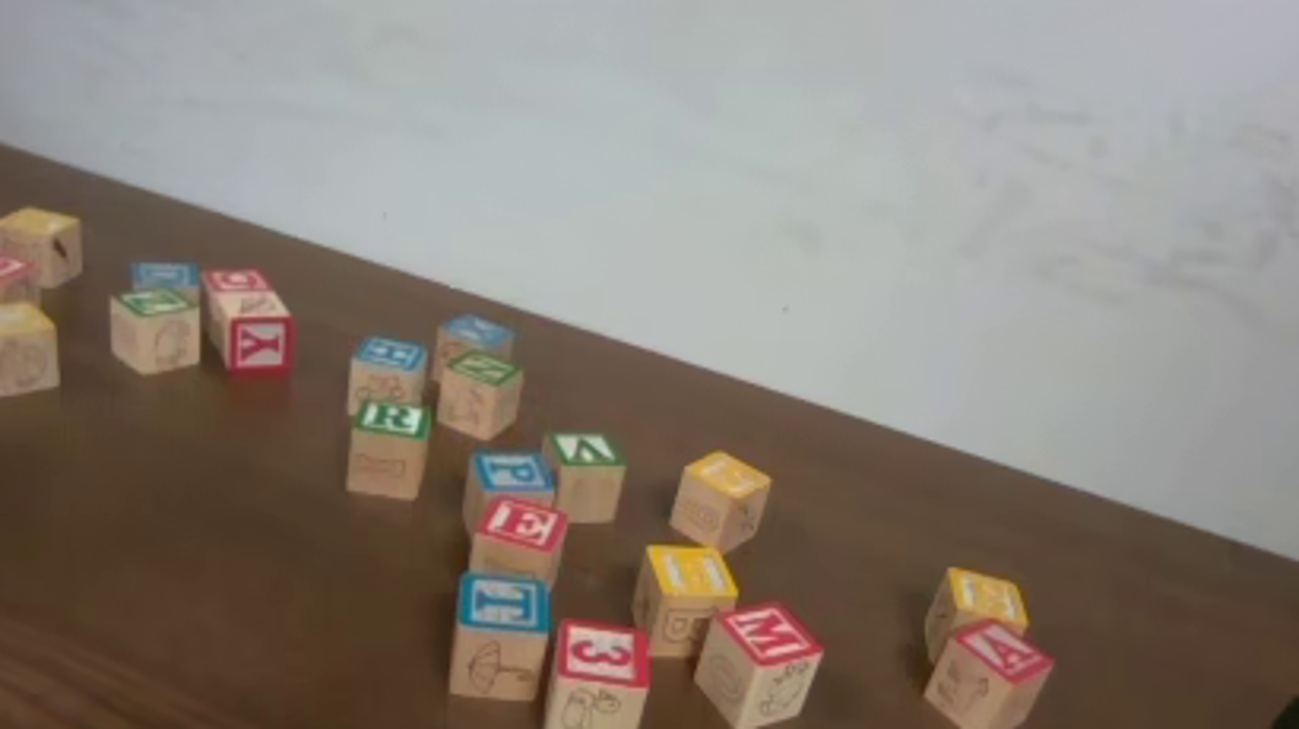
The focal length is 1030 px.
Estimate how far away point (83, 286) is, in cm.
55.8
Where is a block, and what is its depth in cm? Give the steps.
Position in the image: (600, 686)
Edge pixels: (549, 682), (643, 694)
Apparent size = sqrt((643 - 549)**2 + (694 - 682)**2) = 95 px
Actual size ~ 3.0 cm
Distance from the camera = focal length * actual size / apparent size = 1030 * 3.0 / 95 = 32.5 cm
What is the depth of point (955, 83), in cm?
53.3
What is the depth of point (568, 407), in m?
0.557
